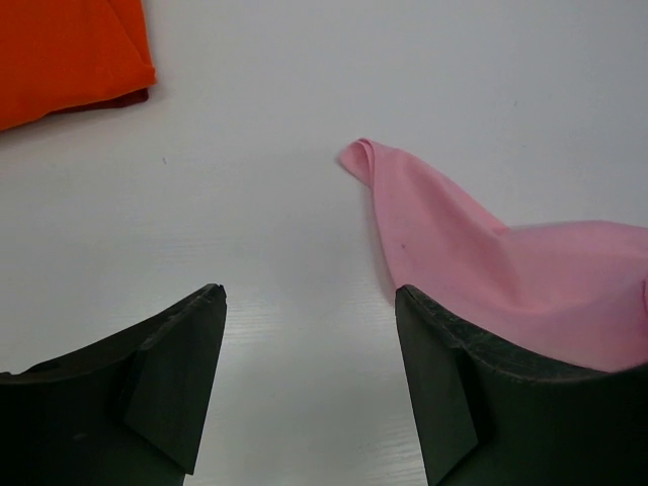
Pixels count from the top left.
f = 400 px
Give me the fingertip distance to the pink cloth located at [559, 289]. 32.6 centimetres, roughly.
